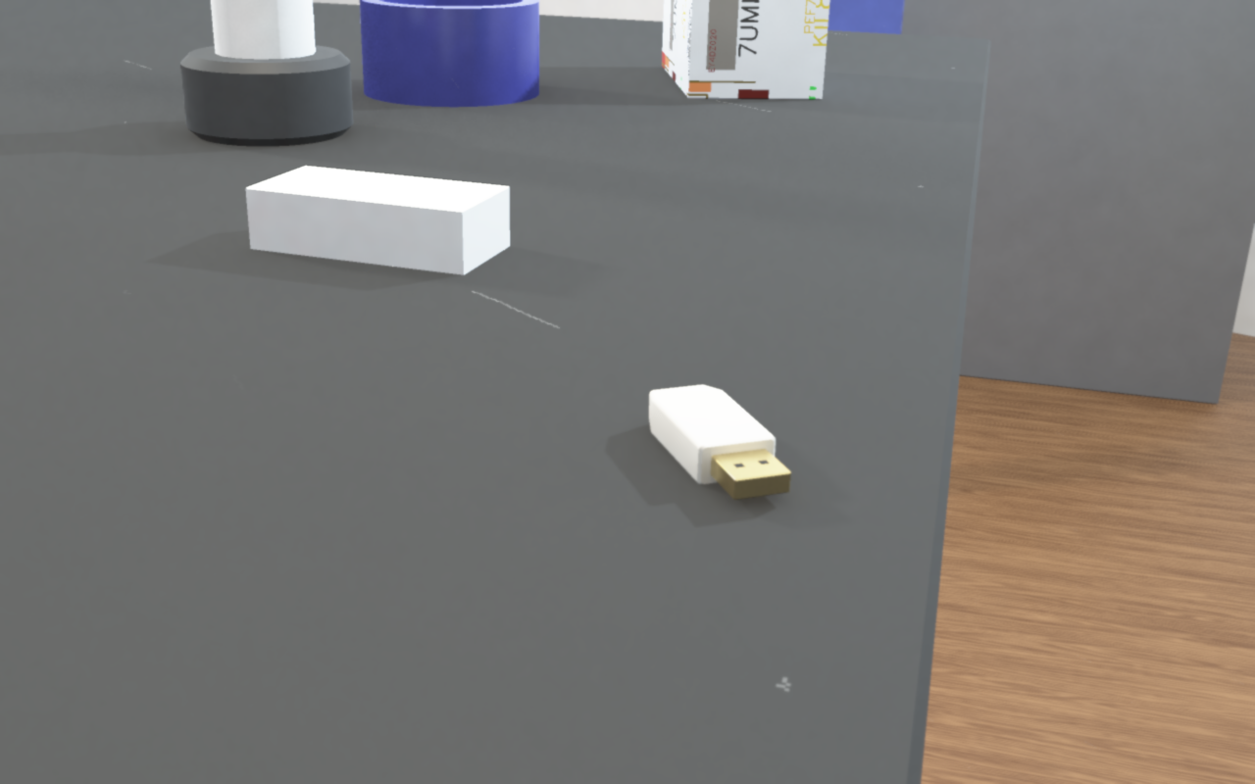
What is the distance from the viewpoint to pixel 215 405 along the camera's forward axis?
0.985 ft

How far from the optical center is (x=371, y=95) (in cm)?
68.7

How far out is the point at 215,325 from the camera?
351mm

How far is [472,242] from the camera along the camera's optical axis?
40.1 cm

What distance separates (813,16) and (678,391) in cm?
46.1

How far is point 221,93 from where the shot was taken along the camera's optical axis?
1.824ft

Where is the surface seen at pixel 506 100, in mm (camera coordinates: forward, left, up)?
(679, 62, 149)

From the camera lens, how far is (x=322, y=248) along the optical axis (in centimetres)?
41.1

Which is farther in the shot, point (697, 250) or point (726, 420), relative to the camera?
point (697, 250)

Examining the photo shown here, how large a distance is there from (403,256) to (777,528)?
0.192m

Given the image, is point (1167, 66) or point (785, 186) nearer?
point (785, 186)

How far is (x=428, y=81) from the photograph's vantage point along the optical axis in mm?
664

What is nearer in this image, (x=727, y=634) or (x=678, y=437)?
(x=727, y=634)

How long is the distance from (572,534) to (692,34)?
50.1 centimetres

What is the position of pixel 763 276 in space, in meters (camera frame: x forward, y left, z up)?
(0.405, -0.041, 0.035)

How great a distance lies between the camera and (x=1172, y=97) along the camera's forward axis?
2.629 metres

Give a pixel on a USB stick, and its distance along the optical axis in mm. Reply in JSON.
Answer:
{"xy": [717, 441], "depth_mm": 266}

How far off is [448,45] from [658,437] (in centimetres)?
42.4
